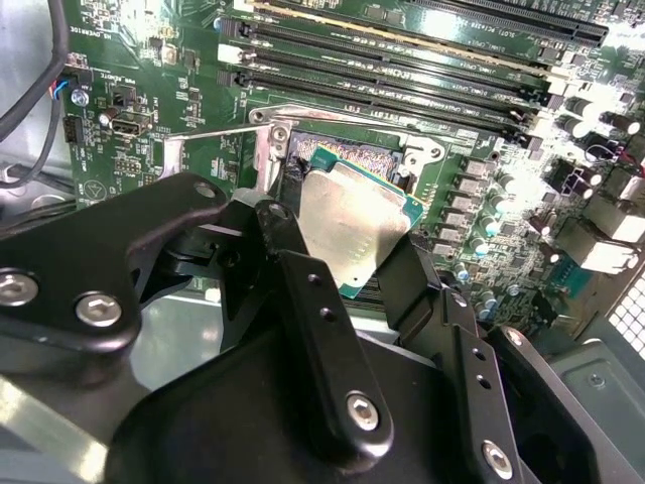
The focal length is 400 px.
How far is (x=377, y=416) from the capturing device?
0.065m

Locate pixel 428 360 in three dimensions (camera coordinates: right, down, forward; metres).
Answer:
(0.027, 0.030, 0.099)

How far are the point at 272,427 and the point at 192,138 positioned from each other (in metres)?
0.165

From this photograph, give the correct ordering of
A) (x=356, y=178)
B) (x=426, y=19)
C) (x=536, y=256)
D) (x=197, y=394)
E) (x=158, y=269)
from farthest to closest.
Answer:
(x=536, y=256) > (x=426, y=19) > (x=356, y=178) > (x=158, y=269) > (x=197, y=394)

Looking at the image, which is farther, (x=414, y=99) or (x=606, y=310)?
(x=606, y=310)

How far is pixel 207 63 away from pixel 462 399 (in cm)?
17.8

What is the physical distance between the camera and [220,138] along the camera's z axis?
20.6 cm

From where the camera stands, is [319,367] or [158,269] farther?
[158,269]

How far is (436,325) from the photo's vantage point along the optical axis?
0.365 ft

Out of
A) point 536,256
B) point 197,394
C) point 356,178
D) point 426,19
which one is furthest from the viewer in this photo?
point 536,256

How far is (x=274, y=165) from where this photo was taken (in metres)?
0.208

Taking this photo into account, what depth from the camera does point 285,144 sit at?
0.204 meters

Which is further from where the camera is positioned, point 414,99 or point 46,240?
point 414,99

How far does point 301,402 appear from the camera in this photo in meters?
0.068

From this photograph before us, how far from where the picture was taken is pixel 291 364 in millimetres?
75

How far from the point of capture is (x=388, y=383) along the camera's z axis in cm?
8.1

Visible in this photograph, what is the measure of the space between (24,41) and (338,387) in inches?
8.97

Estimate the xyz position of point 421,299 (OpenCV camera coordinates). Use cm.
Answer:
(3.2, 1.9, 12.7)

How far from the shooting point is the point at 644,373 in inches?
7.77

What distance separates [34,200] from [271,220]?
206mm

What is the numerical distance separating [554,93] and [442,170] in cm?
6.3

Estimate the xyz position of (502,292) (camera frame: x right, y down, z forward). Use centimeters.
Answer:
(11.9, 3.5, 26.1)

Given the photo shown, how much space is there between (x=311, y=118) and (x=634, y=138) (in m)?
0.166
